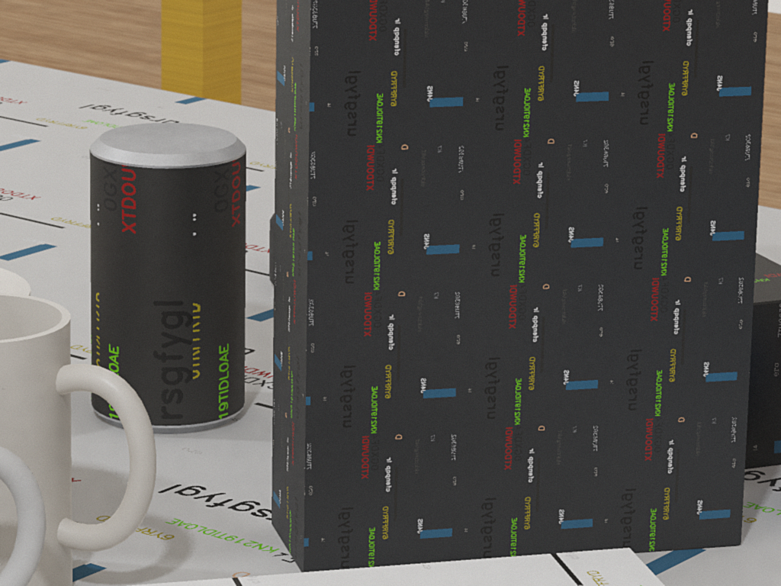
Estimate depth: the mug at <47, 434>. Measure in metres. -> 1.21m.
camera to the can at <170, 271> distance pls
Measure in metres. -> 1.39m.
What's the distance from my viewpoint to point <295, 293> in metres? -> 1.24m.
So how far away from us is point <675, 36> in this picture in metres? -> 1.23m.
